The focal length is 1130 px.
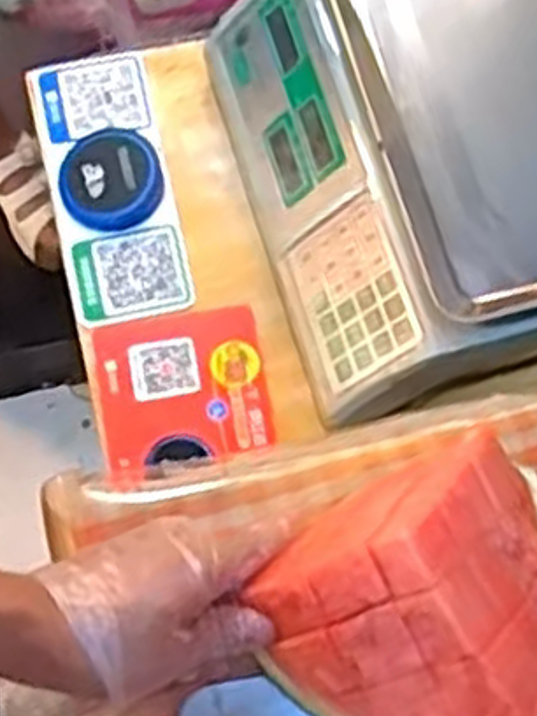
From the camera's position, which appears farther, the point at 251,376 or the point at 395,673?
the point at 251,376

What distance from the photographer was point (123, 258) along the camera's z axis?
34.45 inches

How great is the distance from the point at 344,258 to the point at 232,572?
32.1 centimetres

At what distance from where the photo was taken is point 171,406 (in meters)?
0.83

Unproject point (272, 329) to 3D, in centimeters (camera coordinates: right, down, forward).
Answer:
(0.4, -2.0, 86.3)

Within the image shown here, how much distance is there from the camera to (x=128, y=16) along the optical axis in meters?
1.26

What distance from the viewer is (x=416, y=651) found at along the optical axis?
1.645 ft

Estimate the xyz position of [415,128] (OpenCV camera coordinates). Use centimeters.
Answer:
(10.2, -15.6, 79.9)

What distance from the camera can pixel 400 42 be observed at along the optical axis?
0.81m

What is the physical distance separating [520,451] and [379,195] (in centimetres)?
23.4

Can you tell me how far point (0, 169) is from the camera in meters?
1.53

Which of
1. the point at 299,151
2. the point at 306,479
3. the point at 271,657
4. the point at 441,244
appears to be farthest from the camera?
the point at 299,151

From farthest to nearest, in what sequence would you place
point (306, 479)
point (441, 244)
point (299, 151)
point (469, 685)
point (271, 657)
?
point (299, 151)
point (441, 244)
point (306, 479)
point (271, 657)
point (469, 685)

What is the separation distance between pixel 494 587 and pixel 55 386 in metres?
1.12

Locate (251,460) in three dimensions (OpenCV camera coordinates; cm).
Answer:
(-0.9, 5.9, 64.3)

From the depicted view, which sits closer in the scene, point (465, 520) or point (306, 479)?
point (465, 520)

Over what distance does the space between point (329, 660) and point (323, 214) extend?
0.38 metres

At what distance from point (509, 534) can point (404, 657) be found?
81mm

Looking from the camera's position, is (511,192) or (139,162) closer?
(511,192)

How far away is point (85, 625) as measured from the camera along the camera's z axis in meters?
0.49

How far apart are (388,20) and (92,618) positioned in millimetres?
507

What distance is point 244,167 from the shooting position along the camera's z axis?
0.90 m

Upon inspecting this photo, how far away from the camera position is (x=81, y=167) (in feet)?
2.95
